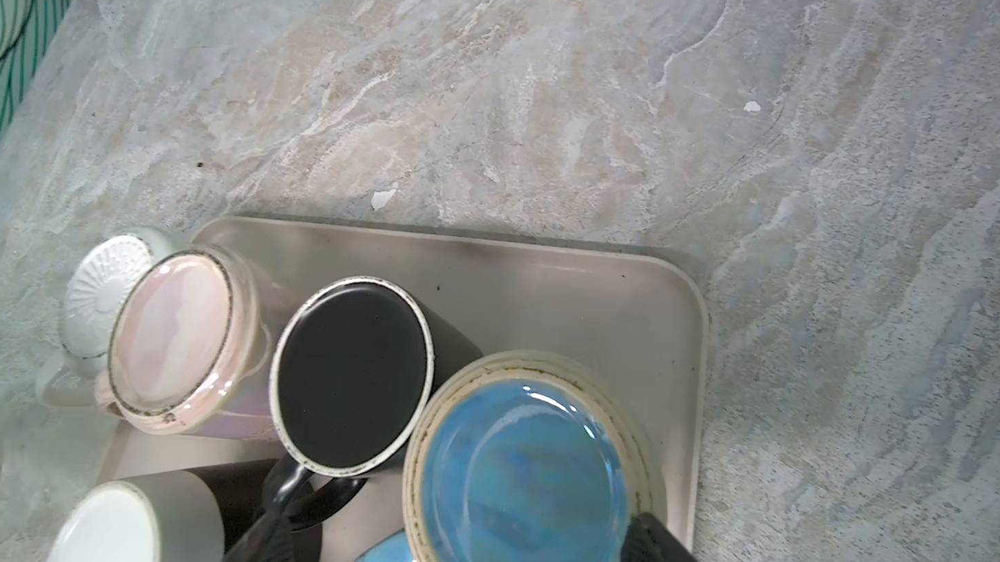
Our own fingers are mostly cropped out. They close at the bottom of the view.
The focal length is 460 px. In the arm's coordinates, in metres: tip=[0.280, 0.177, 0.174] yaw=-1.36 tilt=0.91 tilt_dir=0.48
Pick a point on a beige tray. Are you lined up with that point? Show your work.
Beige tray: pixel (606, 308)
Going straight down, the gripper lands at: (506, 523)
Gap right in the image ~ 0.038 m
Gap up in the image ~ 0.098 m
Image right, in the arm's axes = (cos(yaw), sin(yaw)) = (cos(-1.36), sin(-1.36)) = (0.209, -0.978)
Image up, in the arm's axes = (-sin(yaw), cos(yaw)) = (0.978, 0.209)
Move = gap right * image right + gap up * image up = 0.038 * (0.209, -0.978) + 0.098 * (0.978, 0.209) = (0.104, -0.017) m
Goal = tip + move = (0.280, 0.177) + (0.104, -0.017) = (0.384, 0.160) m
Length of the move = sqrt(0.104**2 + (-0.017)**2) = 0.105 m
Lined up (within 0.02 m)? 0.105 >= 0.02, so no
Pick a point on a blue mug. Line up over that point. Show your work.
Blue mug: pixel (528, 465)
Going straight down, the gripper lands at: (506, 523)
Gap right in the image ~ 0.007 m
Gap up in the image ~ 0.015 m
Image right, in the arm's axes = (cos(yaw), sin(yaw)) = (cos(-1.36), sin(-1.36)) = (0.209, -0.978)
Image up, in the arm's axes = (-sin(yaw), cos(yaw)) = (0.978, 0.209)
Move = gap right * image right + gap up * image up = 0.007 * (0.209, -0.978) + 0.015 * (0.978, 0.209) = (0.016, -0.004) m
Goal = tip + move = (0.280, 0.177) + (0.016, -0.004) = (0.296, 0.173) m
Length of the move = sqrt(0.016**2 + (-0.004)**2) = 0.016 m
Lined up to begin with (within 0.02 m)? 0.016 < 0.02, so yes
